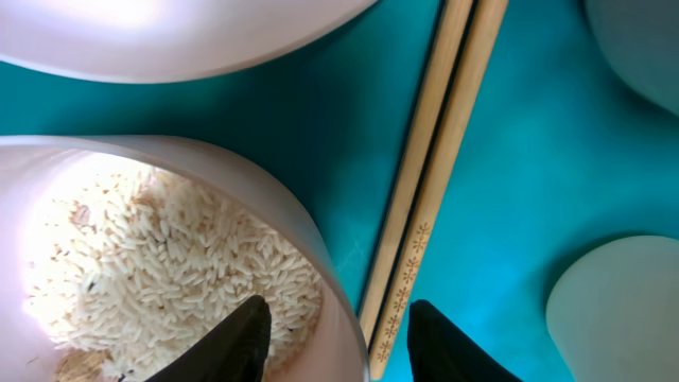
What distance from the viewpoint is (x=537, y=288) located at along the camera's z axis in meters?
0.132

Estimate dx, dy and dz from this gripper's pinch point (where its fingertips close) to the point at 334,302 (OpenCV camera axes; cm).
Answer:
(-0.1, 0.3, 1.9)

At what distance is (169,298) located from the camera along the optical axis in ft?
0.384

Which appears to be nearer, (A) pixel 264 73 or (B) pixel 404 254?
(A) pixel 264 73

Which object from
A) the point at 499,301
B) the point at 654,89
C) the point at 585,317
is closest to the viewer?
the point at 654,89

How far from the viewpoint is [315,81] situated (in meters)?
0.099

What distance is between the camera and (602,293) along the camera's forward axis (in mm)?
108

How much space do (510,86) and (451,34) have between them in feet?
0.089

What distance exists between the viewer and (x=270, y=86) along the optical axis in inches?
3.94

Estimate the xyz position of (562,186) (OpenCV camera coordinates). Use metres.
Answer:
(0.075, -0.002, 0.115)

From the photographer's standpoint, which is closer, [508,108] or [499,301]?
[508,108]

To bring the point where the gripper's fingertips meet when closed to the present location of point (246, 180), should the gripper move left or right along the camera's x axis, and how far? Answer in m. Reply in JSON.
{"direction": "left", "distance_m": 0.024}

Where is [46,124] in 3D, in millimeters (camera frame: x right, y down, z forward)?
(-90, -21, 104)

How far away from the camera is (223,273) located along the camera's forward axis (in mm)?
115

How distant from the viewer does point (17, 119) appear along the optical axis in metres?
0.103

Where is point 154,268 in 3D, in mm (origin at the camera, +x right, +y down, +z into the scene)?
(-62, 26, 114)

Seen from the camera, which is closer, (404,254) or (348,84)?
(348,84)

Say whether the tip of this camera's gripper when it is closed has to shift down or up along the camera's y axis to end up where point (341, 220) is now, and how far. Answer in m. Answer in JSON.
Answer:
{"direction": "up", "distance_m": 0.024}

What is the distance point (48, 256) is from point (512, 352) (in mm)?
175

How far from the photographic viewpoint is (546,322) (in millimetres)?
134

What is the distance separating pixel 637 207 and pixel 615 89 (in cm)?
4.4

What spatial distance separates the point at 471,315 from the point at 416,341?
0.198 ft

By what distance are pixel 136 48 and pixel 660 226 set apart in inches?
6.91

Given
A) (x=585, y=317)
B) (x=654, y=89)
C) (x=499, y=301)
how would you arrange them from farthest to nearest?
1. (x=499, y=301)
2. (x=585, y=317)
3. (x=654, y=89)

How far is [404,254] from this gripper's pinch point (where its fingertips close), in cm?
3.7

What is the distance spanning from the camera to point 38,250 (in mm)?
104

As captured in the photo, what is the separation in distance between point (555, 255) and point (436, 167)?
62mm
